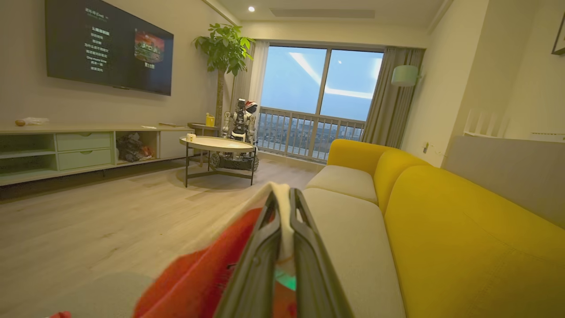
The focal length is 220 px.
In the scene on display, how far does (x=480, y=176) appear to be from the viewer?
3.209 feet

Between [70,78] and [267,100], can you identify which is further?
[267,100]

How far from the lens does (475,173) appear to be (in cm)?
101.7

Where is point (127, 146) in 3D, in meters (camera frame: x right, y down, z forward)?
(-1.489, -0.102, 2.058)

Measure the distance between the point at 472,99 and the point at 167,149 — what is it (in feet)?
8.368

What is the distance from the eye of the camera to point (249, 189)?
219.6 cm

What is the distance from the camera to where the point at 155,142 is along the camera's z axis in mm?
2173

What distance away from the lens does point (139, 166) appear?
238.7 cm

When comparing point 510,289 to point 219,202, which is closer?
point 510,289

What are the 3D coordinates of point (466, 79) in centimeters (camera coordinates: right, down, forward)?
(111.0, -47.2, 129.5)

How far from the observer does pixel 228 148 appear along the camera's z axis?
76.13 inches

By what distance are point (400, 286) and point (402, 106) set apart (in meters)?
2.422

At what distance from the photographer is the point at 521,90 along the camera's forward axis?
114.3 cm

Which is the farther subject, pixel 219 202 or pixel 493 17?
pixel 219 202

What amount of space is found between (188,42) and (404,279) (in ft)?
9.261

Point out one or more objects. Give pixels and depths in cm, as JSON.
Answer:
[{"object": "yellow sofa", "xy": [463, 229], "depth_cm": 52.8}, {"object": "low TV shelf", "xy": [79, 146], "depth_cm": 159.0}, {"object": "round coffee table", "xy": [218, 143], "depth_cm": 204.4}]

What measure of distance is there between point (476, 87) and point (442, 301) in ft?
4.295

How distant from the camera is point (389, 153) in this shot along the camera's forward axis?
6.476 ft
